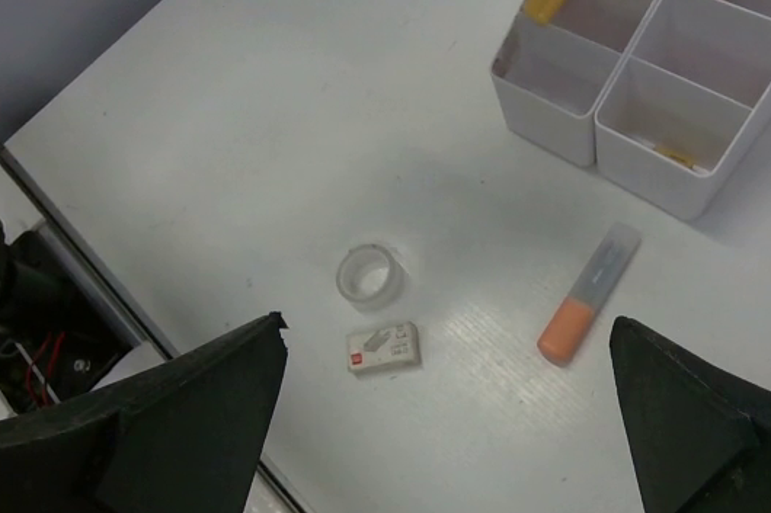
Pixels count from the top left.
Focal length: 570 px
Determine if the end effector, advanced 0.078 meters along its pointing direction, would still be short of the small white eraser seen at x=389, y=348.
yes

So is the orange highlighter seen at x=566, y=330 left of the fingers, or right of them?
My answer: right.

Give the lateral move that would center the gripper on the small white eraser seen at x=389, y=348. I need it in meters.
Should be 0.055 meters to the left.

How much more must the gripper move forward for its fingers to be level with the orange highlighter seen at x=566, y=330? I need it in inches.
About 5.6 inches along the axis.

